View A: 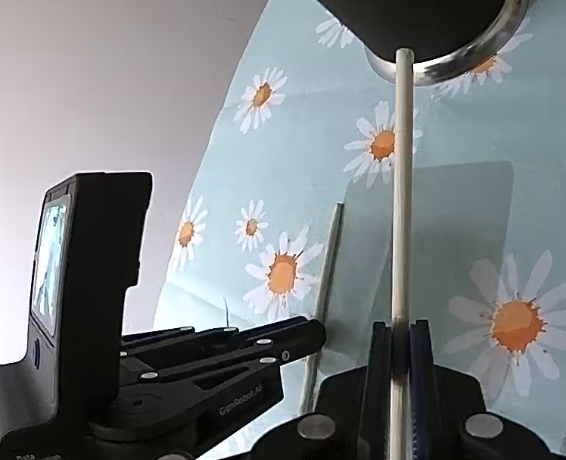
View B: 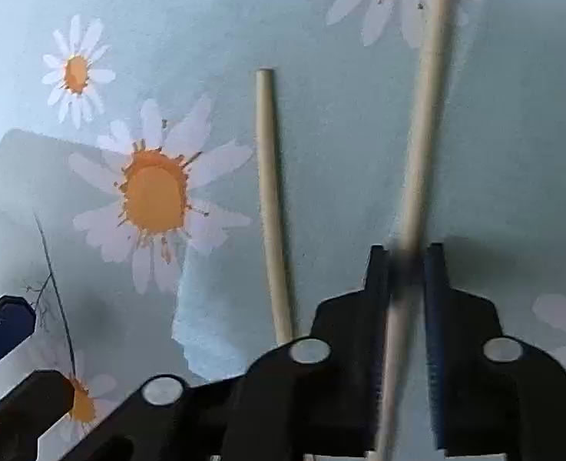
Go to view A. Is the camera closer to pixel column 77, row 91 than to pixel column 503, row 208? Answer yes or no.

no

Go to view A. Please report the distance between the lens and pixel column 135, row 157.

58.0 in

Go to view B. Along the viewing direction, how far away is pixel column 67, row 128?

6.1 in

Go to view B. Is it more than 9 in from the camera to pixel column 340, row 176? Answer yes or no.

no

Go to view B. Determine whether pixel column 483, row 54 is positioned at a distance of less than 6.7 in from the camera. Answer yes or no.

yes

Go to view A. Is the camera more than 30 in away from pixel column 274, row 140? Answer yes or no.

no

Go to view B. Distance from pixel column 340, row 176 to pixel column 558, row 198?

2.4 in

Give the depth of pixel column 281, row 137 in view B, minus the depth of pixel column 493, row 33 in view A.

-3.7 in

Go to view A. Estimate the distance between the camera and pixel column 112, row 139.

55.3 in

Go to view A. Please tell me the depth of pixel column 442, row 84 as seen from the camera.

9.7 in

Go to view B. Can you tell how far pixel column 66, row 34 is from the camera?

5.9 in

